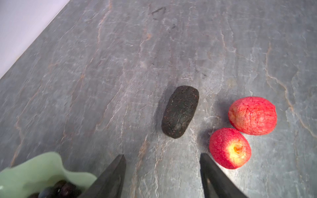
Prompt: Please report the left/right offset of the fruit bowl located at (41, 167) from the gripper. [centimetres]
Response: left 16.8

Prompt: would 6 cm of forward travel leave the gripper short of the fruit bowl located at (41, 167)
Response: no

